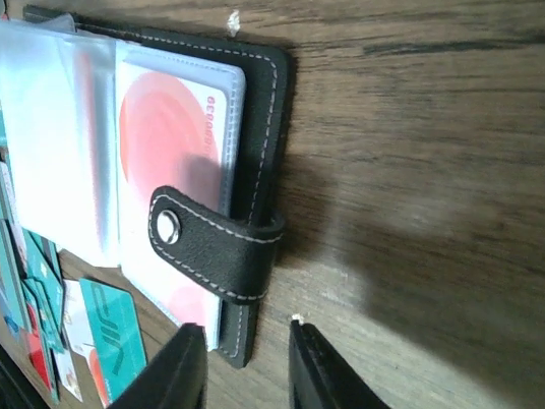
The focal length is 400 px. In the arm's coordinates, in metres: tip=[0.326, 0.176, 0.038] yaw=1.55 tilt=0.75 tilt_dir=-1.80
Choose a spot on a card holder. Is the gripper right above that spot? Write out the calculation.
Card holder: pixel (226, 253)
Going straight down, the gripper lands at: (308, 304)
Error right in the picture ≈ -0.012 m
Error up in the picture ≈ 0.019 m
Picture right, in the arm's axes = (cos(yaw), sin(yaw)) = (cos(1.55), sin(1.55)) = (0.021, 1.000)
Picture up, in the arm's axes = (-sin(yaw), cos(yaw)) = (-1.000, 0.021)
Move = error right · picture right + error up · picture up = -0.012 · (0.021, 1.000) + 0.019 · (-1.000, 0.021) = (-0.019, -0.012) m
Goal = tip + move = (0.326, 0.176) + (-0.019, -0.012) = (0.307, 0.164) m
Distance to move = √((-0.019)² + (-0.012)²) = 0.022 m
Lined up (within 0.02 m)? 0.022 ≥ 0.02, so no
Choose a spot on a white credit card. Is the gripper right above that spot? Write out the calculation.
White credit card: pixel (178, 102)
Going straight down, the gripper lands at: (308, 304)
Error right in the picture ≈ -0.041 m
Error up in the picture ≈ 0.055 m
Picture right, in the arm's axes = (cos(yaw), sin(yaw)) = (cos(1.55), sin(1.55)) = (0.021, 1.000)
Picture up, in the arm's axes = (-sin(yaw), cos(yaw)) = (-1.000, 0.021)
Move = error right · picture right + error up · picture up = -0.041 · (0.021, 1.000) + 0.055 · (-1.000, 0.021) = (-0.056, -0.040) m
Goal = tip + move = (0.326, 0.176) + (-0.056, -0.040) = (0.270, 0.136) m
Distance to move = √((-0.056)² + (-0.040)²) = 0.069 m
Lined up (within 0.02 m)? 0.069 ≥ 0.02, so no
